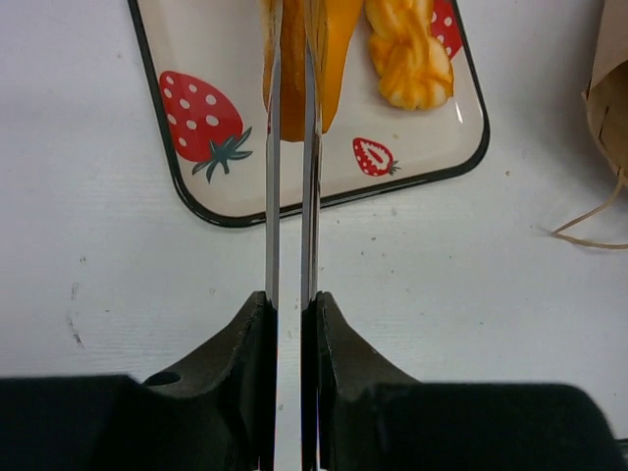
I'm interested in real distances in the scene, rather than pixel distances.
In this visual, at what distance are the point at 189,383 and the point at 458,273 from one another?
301 millimetres

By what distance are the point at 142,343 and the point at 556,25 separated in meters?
0.477

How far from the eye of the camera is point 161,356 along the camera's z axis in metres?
0.278

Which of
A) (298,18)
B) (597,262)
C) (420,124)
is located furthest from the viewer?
(597,262)

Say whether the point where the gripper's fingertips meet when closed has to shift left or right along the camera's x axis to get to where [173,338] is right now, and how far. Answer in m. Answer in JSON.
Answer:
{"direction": "left", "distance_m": 0.100}

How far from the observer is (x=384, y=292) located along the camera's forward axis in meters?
0.319

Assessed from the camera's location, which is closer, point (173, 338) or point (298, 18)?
point (298, 18)

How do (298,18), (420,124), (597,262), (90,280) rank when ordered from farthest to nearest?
(597,262)
(420,124)
(90,280)
(298,18)

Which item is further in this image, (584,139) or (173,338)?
(584,139)

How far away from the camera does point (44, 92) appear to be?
0.273m

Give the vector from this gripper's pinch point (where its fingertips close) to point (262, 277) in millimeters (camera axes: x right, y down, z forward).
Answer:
(-37, 6, 150)

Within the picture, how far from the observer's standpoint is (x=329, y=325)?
110 mm

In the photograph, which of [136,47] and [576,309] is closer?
[136,47]

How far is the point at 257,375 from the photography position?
0.108m

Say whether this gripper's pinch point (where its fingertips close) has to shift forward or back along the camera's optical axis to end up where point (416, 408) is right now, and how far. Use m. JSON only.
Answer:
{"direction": "back", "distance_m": 0.116}

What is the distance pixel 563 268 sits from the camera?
36.0 centimetres

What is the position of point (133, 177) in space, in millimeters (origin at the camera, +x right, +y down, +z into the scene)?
(-139, -46, 283)

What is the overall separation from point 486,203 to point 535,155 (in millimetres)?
73

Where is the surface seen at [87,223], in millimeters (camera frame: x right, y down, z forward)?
(-168, -11, 274)

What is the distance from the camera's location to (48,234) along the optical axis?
268 mm

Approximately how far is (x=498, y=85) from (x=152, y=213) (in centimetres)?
32.7

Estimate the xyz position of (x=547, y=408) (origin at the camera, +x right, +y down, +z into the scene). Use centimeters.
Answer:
(1.9, 1.5, 3.2)

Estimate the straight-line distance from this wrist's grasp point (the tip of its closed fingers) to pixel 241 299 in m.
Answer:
0.156

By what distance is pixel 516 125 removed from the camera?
1.178 ft

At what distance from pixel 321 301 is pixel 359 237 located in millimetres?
188

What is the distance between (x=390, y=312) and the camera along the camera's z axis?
319 millimetres

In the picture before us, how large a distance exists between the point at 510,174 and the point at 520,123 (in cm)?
5.2
